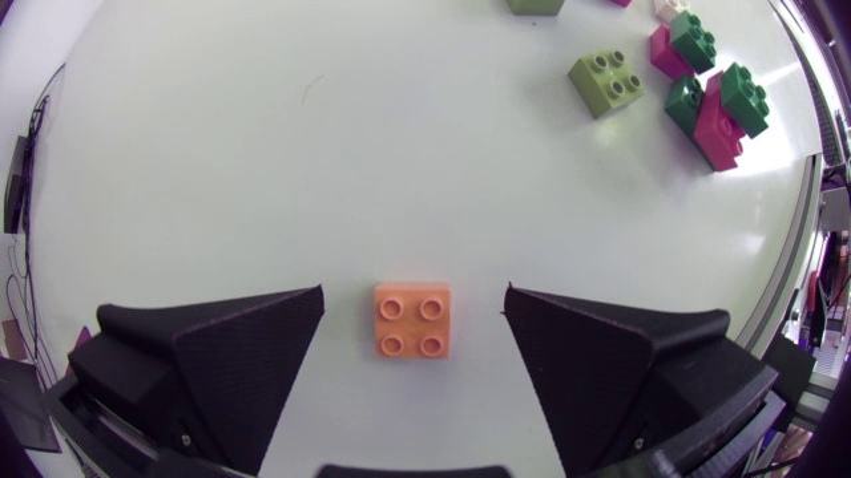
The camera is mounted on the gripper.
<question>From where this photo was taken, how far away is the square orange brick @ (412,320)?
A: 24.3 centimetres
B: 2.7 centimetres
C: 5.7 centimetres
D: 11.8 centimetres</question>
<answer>D</answer>
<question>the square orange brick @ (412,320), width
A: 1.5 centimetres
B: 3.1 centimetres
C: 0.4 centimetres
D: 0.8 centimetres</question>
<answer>B</answer>
